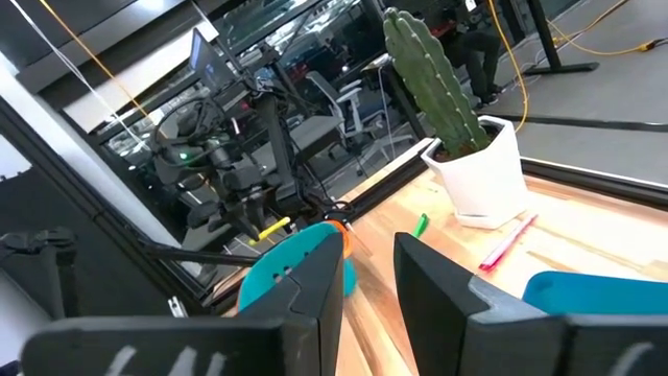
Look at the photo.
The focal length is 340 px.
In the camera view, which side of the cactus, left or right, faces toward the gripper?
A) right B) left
B
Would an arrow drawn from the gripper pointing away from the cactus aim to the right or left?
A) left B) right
A
